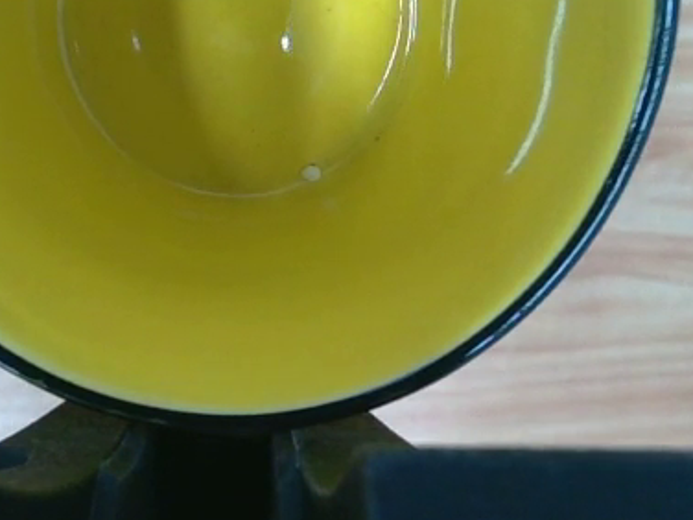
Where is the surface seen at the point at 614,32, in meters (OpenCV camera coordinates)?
(0.029, -0.025, 0.082)

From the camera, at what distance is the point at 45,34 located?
0.112 metres

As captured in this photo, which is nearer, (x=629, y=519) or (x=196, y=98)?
(x=629, y=519)

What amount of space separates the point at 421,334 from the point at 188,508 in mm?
46

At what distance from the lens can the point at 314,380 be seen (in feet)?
0.270

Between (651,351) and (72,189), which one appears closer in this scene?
(72,189)

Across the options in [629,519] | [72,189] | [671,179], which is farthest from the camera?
[671,179]

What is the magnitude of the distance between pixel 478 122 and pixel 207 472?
62 mm

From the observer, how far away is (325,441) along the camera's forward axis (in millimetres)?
81

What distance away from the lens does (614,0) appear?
0.082 meters

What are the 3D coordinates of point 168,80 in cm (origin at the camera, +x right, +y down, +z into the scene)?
(-3.2, -3.3, 12.6)

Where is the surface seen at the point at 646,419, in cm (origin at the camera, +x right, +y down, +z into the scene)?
(10.7, 5.7, 27.5)

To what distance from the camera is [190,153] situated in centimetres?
12.9

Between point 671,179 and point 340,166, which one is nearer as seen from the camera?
point 340,166

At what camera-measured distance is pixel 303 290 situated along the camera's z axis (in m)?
0.096

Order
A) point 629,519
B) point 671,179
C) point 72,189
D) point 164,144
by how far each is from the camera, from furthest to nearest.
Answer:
point 671,179, point 164,144, point 72,189, point 629,519

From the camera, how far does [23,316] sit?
0.077 m

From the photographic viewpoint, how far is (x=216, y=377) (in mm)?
83

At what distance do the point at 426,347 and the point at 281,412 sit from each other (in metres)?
0.018

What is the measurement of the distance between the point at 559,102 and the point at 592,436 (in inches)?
8.33

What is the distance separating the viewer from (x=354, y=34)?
0.128 metres

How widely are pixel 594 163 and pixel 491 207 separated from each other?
1.4cm
